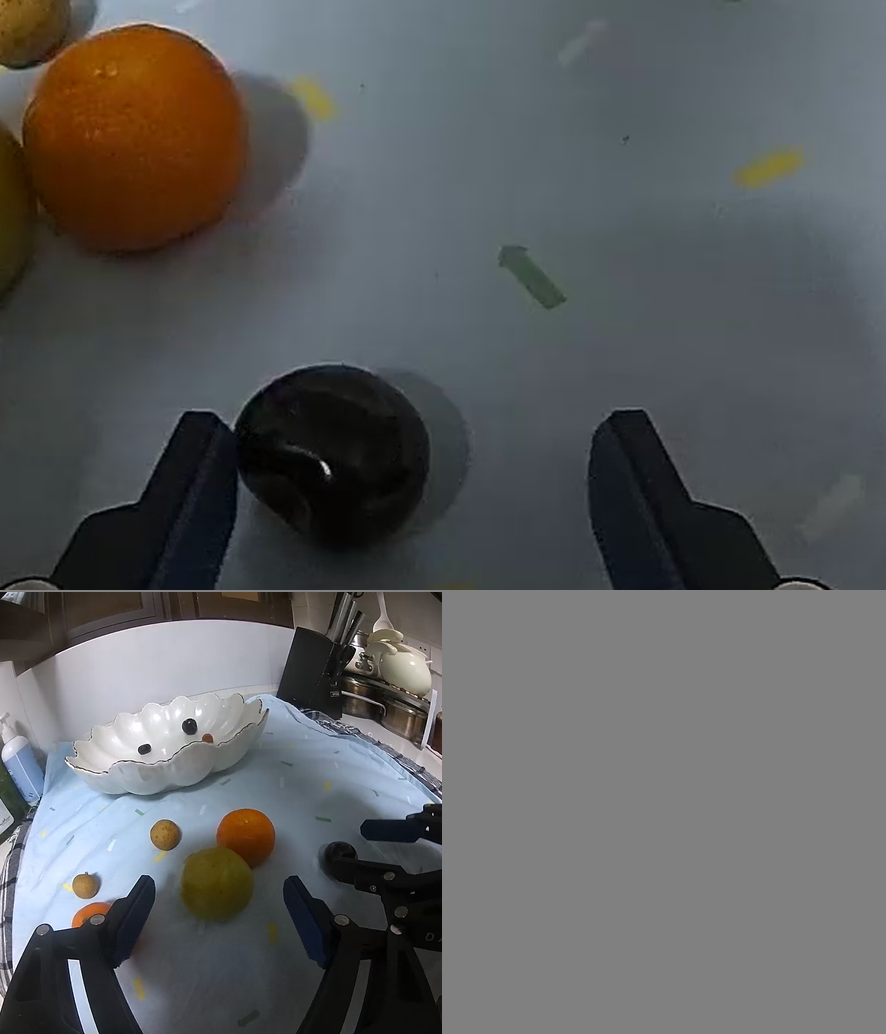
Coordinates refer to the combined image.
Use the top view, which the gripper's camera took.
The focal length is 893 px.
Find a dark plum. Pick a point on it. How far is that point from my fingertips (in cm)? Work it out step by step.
Where the fingertips would meet: at (420, 435), depth: about 12.9 cm
Dark plum: at (335, 454), depth: about 12.0 cm
Forward = object depth - fingertip depth = 12.0 - 12.9 = -0.9 cm
Right of the fingertips: about -1.2 cm
Down from the fingertips: about 0.0 cm
Total distance = sqrt(forward^2 + right^2 + down^2) = sqrt((-0.9)^2 + (-1.2)^2 + 0.0^2) = 1.5 cm
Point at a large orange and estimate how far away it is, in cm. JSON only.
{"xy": [135, 138], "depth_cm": 15.2}
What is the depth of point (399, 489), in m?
0.12
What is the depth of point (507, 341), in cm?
15.1
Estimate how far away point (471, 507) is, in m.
0.13
